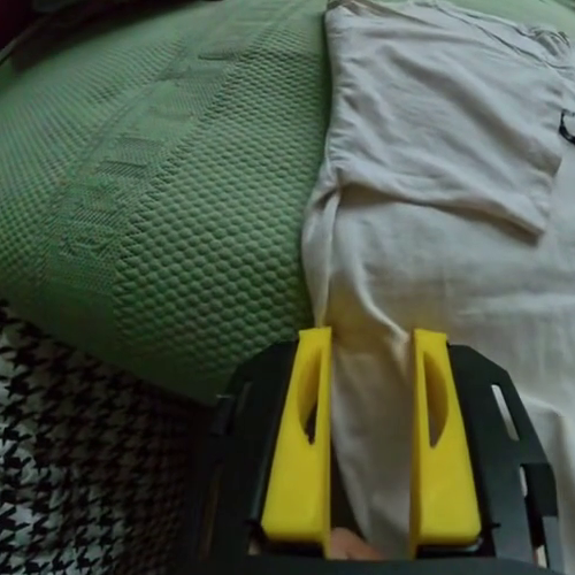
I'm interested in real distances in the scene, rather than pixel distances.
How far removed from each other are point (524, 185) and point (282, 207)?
18.4 centimetres

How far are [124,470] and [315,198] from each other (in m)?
0.429

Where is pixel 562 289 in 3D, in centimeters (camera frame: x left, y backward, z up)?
(-19.3, -17.4, 0.8)

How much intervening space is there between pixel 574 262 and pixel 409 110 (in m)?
0.176

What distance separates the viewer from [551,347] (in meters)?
0.165

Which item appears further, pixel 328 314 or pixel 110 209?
pixel 110 209

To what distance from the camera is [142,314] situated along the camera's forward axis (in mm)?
209

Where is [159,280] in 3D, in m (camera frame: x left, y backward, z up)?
(0.083, -0.207, 0.007)

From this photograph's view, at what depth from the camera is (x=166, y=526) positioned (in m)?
0.469

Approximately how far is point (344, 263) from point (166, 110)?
22.0 centimetres

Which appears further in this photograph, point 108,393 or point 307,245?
point 108,393

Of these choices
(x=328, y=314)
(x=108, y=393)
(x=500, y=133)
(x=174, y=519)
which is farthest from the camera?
(x=174, y=519)

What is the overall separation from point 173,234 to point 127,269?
0.039 metres

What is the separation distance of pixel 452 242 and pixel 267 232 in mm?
119

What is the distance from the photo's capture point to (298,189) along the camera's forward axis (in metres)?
0.222

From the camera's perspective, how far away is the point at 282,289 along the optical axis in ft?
0.644

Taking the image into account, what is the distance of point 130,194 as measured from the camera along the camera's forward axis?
22.6 cm

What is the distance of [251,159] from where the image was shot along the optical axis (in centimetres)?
23.7

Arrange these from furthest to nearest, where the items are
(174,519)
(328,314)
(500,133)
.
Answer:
1. (174,519)
2. (500,133)
3. (328,314)

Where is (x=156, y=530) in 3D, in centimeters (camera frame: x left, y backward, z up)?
(25.4, -43.9, -38.9)

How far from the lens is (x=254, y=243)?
0.675 feet

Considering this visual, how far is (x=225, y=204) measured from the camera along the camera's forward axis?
218 millimetres

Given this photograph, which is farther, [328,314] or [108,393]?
[108,393]
